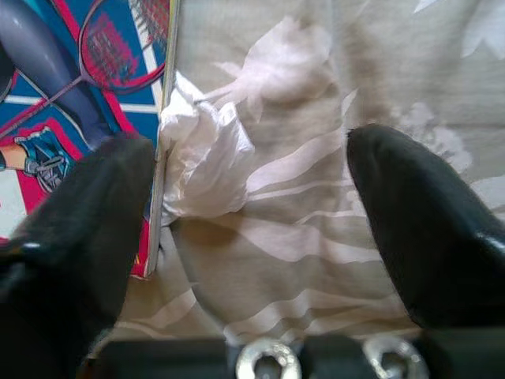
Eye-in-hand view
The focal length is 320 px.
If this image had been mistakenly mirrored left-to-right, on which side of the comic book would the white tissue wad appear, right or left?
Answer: left
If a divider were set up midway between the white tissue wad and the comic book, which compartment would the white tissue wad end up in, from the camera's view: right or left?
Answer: right
